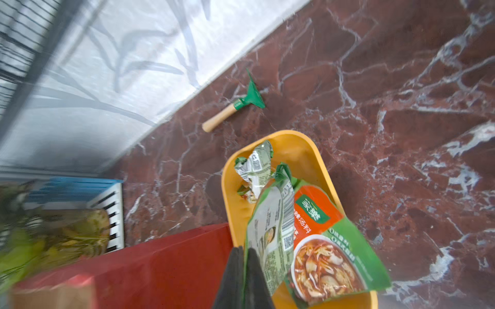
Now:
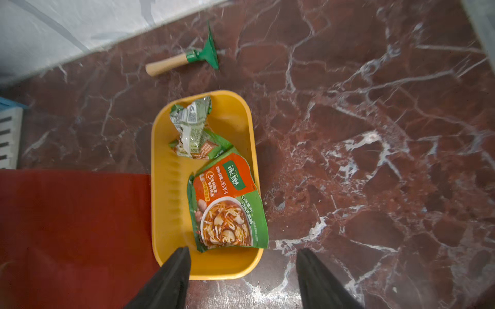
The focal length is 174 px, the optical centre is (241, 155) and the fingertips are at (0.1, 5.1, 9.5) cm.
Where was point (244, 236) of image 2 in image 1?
[350, 279]
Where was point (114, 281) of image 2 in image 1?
out of view
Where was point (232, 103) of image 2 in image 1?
[290, 139]
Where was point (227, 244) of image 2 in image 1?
[331, 294]
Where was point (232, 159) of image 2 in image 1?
[304, 193]
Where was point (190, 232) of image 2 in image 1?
[283, 287]
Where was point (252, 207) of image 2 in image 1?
[347, 239]
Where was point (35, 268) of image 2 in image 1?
out of view
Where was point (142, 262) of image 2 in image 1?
out of view
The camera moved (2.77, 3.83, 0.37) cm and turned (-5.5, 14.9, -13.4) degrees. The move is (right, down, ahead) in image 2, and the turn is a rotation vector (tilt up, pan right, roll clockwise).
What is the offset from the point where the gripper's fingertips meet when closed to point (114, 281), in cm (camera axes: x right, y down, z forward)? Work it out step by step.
In image 1: out of view, so can't triangulate
Depth: about 19.8 cm
Right of the camera: about -14.6 cm
Down from the camera: about 13.4 cm
Offset = (right, down, depth) - fingertips = (-14.6, 13.4, 19.8) - (0.1, 5.1, 9.5) = (-14.7, 8.3, 10.3) cm
Would closing now pinch that exact spot? no
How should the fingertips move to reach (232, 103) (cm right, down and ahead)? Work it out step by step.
In image 1: (290, 139)
Lens distortion: small, but non-square pixels can throw off triangulation
Depth: about 28.0 cm
Right of the camera: about -1.5 cm
Down from the camera: about -7.9 cm
Offset = (right, down, depth) - fingertips = (-1.5, -7.9, 28.0) - (0.1, 5.1, 9.5) = (-1.6, -13.0, 18.5) cm
Would closing now pinch that exact spot? no
